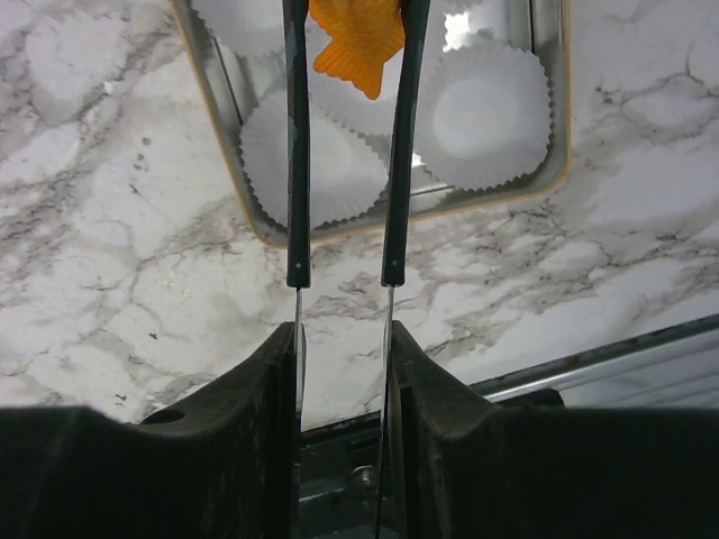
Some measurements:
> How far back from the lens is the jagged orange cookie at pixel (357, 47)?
13.8 centimeters
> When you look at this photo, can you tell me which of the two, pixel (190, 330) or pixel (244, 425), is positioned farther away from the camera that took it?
pixel (190, 330)
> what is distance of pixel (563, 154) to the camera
25.2 centimeters
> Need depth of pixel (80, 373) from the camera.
37.6 centimeters
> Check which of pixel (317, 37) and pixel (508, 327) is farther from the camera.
pixel (508, 327)
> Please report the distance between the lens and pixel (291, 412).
10.2 centimeters
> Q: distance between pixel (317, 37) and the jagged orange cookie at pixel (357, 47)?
13.4 centimeters
